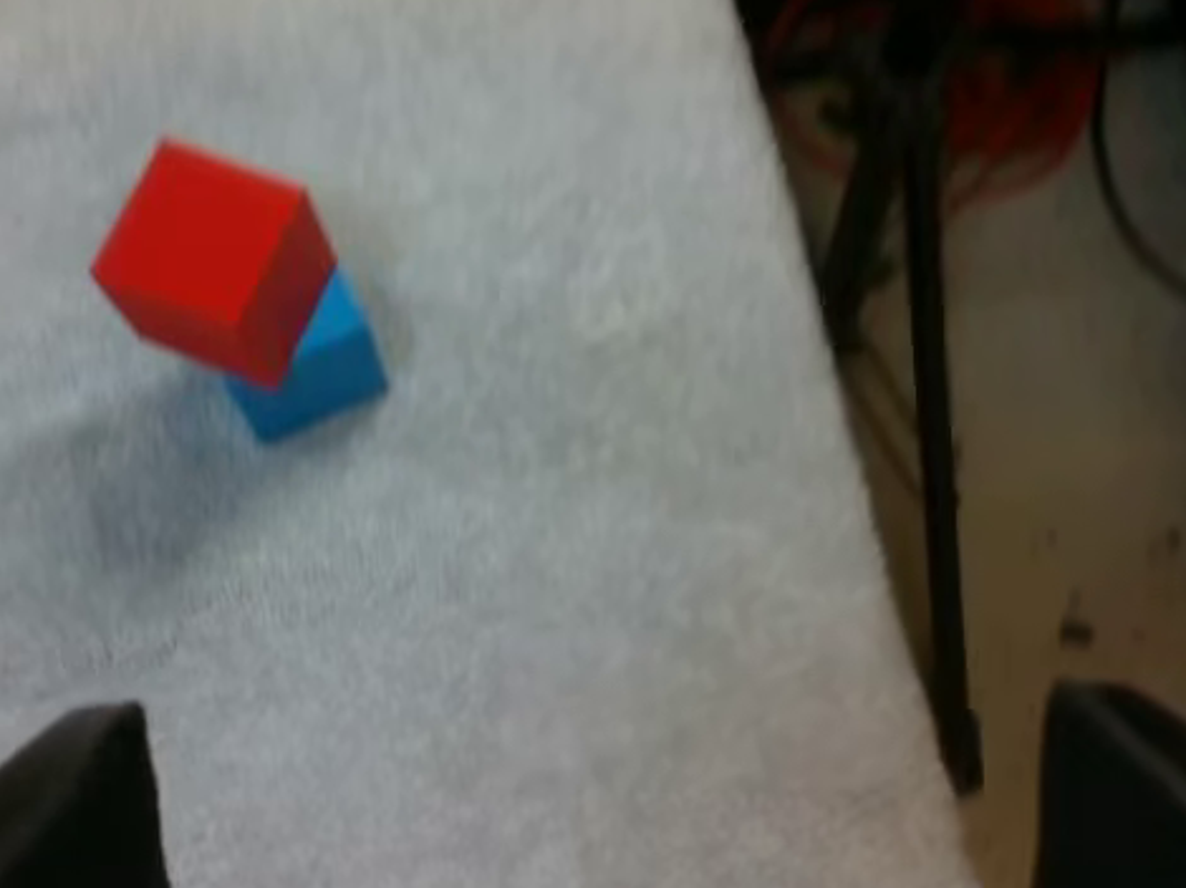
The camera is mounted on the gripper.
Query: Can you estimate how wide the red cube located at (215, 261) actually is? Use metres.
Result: 0.053m
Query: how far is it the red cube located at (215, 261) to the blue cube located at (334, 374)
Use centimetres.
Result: Just about 6.1cm.
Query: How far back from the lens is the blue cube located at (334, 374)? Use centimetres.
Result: Maybe 41.6cm.
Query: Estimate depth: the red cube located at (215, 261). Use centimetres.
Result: 36.4cm.
